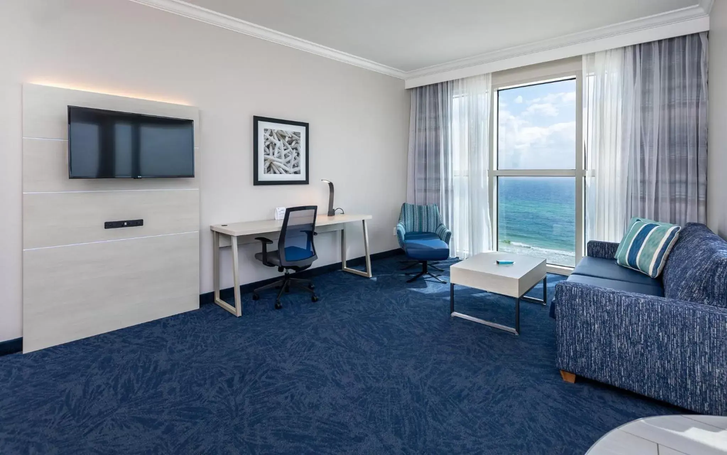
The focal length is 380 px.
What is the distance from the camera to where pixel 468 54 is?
507 cm

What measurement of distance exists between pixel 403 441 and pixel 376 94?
4.83m

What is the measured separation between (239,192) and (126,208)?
45.0 inches

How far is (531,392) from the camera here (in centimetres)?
230

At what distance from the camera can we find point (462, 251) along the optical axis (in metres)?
5.73

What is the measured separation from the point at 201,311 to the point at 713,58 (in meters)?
5.35

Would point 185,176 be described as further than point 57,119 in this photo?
Yes

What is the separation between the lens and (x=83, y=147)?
2.94m

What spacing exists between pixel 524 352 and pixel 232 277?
2.96m

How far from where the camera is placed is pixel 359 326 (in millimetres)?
3332

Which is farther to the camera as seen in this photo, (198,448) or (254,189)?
(254,189)

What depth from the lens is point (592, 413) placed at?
82.2 inches

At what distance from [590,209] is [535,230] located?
3.57 feet

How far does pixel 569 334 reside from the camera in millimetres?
2307

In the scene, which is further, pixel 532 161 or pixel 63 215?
pixel 532 161

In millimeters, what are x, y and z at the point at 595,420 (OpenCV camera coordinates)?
(1232, 1025, 2023)

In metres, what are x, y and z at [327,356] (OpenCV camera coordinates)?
(-0.26, 0.94, 2.79)

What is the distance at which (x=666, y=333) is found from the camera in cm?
199

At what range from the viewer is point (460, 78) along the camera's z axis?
18.0ft

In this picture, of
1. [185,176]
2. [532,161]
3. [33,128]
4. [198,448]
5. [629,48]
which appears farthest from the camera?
[532,161]

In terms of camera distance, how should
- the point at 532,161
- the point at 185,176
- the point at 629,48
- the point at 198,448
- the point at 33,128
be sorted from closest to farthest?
1. the point at 198,448
2. the point at 33,128
3. the point at 185,176
4. the point at 629,48
5. the point at 532,161

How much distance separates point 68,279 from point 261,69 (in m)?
2.77

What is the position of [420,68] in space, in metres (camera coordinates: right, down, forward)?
(0.86, -2.38, 5.71)
